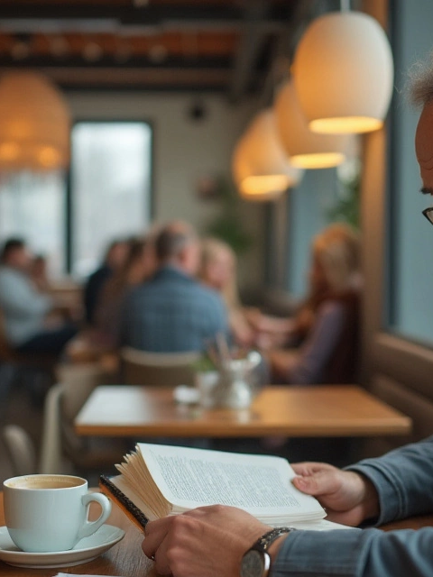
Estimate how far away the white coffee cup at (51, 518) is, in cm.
115.6
